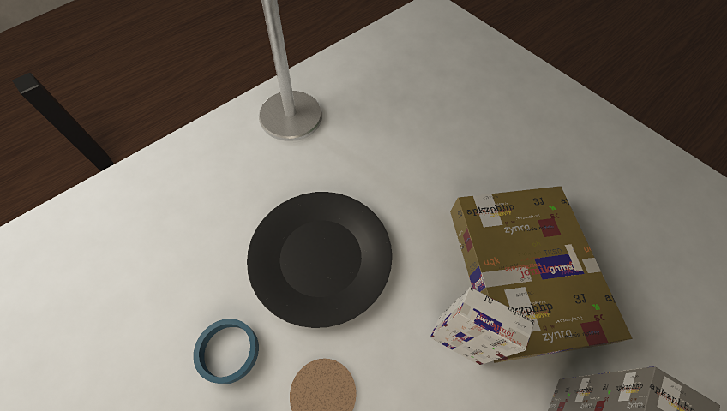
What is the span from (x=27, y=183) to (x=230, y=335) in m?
1.839

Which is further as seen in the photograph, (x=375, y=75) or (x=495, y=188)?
(x=375, y=75)

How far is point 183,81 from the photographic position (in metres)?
2.121

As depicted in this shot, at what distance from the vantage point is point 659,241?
710 millimetres

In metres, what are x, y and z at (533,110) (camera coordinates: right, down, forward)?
(0.396, -0.223, 0.862)

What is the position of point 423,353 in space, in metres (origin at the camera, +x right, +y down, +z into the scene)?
(0.097, 0.238, 0.596)

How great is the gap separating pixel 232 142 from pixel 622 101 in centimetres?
234.7

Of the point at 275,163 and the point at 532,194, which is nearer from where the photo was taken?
the point at 532,194

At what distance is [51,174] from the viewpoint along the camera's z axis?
5.881ft

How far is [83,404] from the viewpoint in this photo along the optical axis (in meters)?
0.542

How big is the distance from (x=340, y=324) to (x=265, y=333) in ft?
0.408

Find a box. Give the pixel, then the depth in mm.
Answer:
(482,328), 452 mm

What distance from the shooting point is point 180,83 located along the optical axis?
2.113 meters

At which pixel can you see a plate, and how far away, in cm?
(319, 259), 66.0 cm

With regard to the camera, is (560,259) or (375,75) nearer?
(560,259)

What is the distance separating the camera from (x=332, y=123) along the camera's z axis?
0.817m

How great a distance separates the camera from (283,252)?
0.664 metres

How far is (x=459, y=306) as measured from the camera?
0.470 m

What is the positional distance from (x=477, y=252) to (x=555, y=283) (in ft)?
0.427
